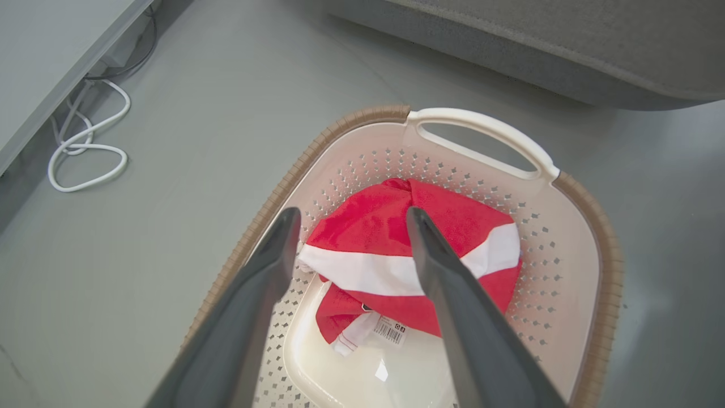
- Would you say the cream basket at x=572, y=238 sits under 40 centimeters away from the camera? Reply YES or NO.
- YES.
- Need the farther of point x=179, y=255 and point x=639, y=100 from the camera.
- Point x=179, y=255.
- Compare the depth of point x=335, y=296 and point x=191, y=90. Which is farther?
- Point x=191, y=90.
